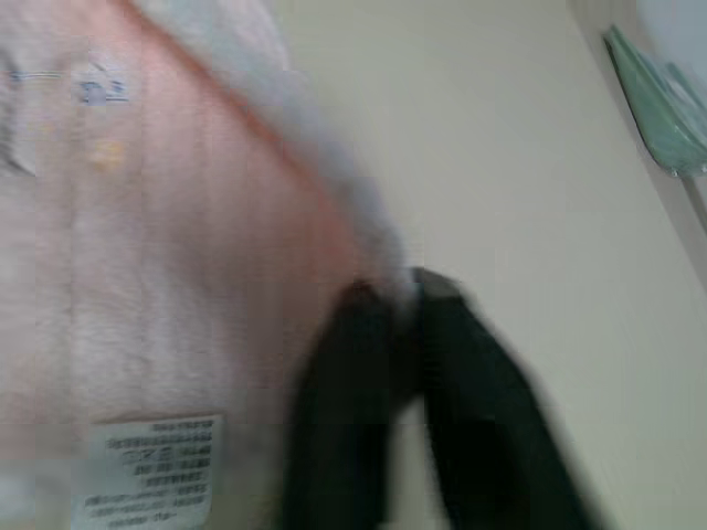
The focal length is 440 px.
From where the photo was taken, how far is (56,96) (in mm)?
96

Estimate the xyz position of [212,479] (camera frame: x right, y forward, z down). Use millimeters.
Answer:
(-25, 81, 40)

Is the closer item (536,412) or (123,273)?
(536,412)

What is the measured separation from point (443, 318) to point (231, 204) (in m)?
0.056

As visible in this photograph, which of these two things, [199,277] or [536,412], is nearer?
[536,412]

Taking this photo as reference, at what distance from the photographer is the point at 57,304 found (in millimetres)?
81

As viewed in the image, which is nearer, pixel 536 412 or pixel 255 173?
pixel 536 412

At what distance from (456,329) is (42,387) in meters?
0.073

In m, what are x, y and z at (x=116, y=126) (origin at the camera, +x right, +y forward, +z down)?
(-0.053, 0.099, -0.032)

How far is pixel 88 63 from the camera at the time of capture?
9.9 centimetres

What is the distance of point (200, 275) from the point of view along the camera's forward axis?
9.4 centimetres

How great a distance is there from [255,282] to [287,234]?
0.043 ft

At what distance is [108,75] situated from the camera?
101 millimetres

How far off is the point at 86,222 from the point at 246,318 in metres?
0.038

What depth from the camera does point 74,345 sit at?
0.080 m

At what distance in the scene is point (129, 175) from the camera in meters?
0.096

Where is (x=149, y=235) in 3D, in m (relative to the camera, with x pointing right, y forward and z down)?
(-0.043, 0.093, -0.006)

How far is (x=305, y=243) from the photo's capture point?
0.100 m

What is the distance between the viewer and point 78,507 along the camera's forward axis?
0.074m

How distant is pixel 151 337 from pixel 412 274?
53 mm

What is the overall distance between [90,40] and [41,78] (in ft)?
0.047
